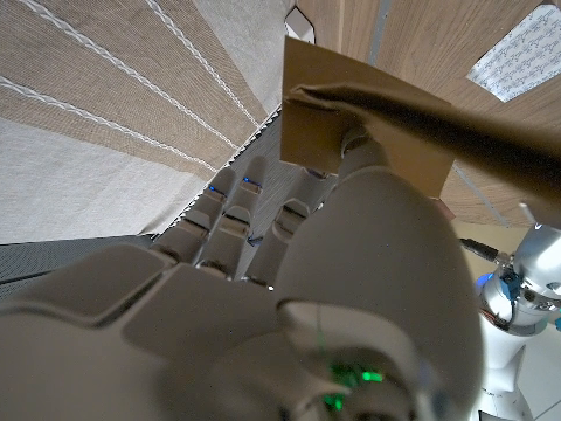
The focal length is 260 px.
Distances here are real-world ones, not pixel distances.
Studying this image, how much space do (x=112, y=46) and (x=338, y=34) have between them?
0.457m

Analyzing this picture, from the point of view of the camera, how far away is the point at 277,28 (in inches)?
27.16

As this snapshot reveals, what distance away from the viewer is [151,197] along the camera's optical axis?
32.86 inches

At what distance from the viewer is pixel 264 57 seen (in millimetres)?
735

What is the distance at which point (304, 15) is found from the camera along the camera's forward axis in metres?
0.691

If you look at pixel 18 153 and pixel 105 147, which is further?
pixel 105 147

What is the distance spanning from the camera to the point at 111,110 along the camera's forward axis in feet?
1.722

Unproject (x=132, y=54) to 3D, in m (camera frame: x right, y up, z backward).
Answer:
(-0.255, 0.250, -0.476)

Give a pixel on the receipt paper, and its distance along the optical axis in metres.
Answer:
(530,52), 0.274 metres

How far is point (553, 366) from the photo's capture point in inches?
34.32

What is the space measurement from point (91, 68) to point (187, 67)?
0.184 meters

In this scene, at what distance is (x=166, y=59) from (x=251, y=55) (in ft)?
0.797

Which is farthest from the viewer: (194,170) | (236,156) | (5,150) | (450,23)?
(236,156)

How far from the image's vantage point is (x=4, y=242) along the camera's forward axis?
0.573 meters

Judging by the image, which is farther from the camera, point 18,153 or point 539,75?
point 18,153

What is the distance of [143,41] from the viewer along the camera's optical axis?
473 mm

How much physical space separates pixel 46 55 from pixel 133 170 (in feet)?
1.035

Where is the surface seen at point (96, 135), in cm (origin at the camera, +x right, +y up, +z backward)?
(-36.1, 13.7, -53.9)
